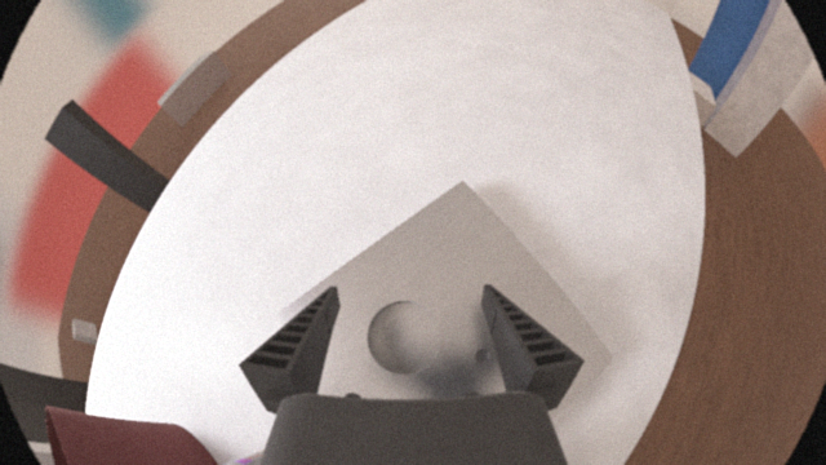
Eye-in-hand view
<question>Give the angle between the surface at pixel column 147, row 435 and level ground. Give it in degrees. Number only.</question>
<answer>84</answer>
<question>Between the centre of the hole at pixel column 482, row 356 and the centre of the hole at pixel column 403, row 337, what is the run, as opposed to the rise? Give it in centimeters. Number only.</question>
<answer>5.1</answer>
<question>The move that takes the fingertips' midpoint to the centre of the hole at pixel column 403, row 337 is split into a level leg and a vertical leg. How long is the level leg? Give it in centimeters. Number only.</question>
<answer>2.3</answer>
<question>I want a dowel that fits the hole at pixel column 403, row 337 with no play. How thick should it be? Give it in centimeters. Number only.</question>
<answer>4.9</answer>
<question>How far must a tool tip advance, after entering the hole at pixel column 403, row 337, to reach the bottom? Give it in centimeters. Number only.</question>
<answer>0.9</answer>
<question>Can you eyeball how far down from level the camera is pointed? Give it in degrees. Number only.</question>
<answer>66</answer>
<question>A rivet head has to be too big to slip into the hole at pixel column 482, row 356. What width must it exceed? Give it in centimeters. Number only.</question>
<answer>0.9</answer>
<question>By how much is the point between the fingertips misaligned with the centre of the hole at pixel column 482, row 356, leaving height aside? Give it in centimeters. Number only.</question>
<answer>5.1</answer>
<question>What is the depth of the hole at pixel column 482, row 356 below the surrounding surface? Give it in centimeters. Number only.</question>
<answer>0.3</answer>
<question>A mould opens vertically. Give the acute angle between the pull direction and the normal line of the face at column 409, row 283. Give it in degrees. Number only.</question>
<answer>0</answer>
